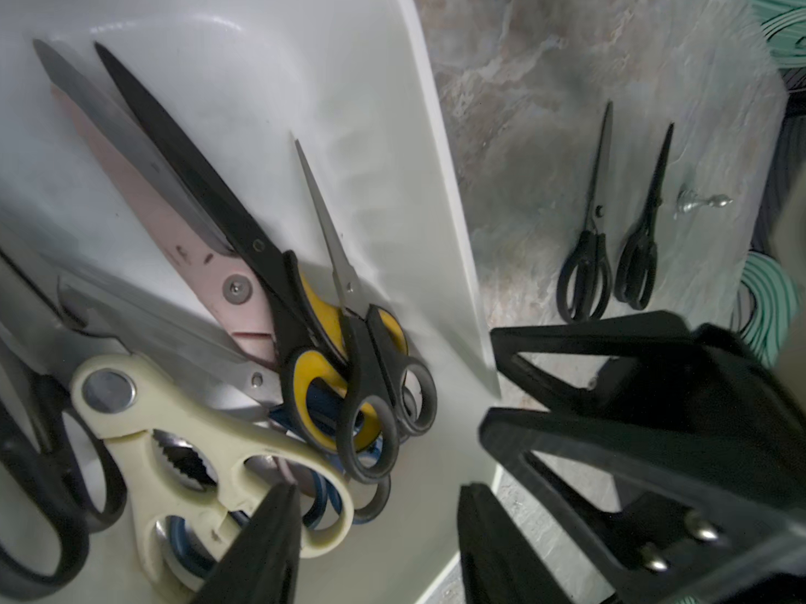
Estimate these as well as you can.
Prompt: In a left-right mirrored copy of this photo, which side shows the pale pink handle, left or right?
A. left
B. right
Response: B

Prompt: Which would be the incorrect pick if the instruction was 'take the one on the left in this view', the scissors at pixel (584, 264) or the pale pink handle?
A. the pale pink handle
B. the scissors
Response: B

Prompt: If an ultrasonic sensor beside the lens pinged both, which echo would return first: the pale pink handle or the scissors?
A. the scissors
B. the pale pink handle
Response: B

